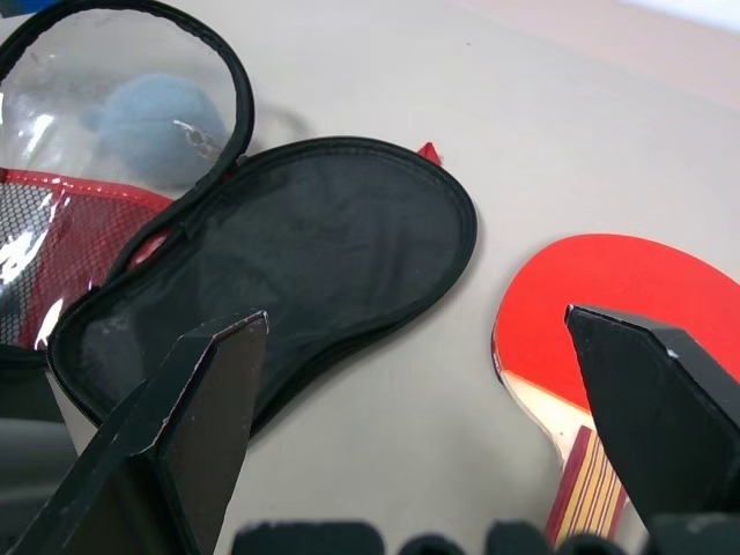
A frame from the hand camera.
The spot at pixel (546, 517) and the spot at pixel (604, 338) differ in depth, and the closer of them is the spot at pixel (604, 338).
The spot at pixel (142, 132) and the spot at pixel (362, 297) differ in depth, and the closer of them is the spot at pixel (362, 297).
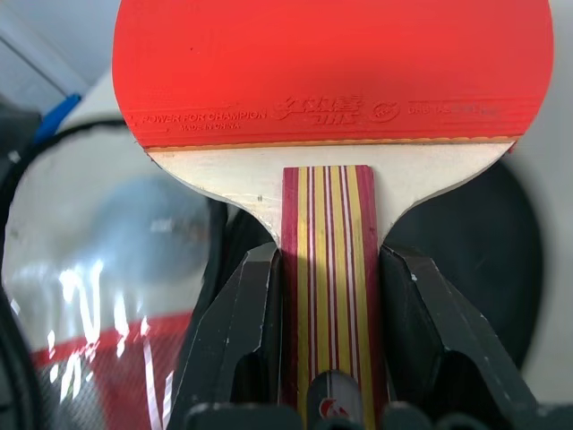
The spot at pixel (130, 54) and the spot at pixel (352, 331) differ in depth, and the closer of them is the spot at pixel (352, 331).
